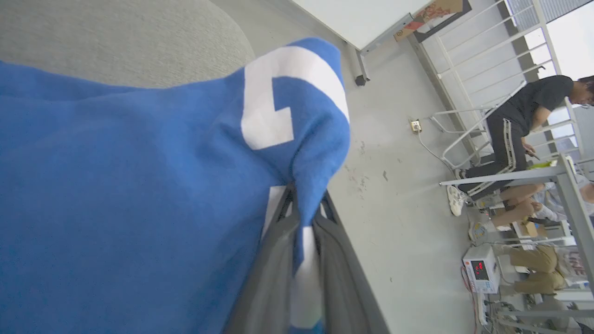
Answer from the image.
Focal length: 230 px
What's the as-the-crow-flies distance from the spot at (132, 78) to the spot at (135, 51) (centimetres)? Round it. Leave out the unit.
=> 3
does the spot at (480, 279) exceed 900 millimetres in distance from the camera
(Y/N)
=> Y
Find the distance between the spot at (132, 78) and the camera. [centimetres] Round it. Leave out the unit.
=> 19
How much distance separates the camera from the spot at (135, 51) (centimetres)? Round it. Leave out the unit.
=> 20
